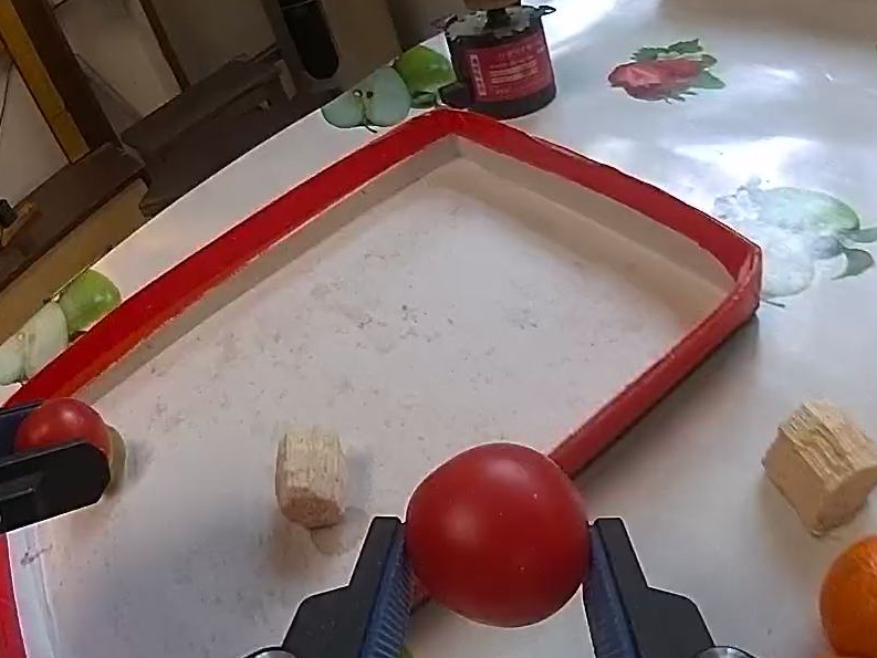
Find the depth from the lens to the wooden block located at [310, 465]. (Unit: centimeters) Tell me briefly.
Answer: Somewhere near 21.1 centimetres.
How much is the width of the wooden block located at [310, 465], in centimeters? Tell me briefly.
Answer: Something like 2.3 centimetres.
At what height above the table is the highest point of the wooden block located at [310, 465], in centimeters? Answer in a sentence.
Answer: Its top is 2.6 centimetres up.
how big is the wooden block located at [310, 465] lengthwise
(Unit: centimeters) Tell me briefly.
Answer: close to 3.3 centimetres
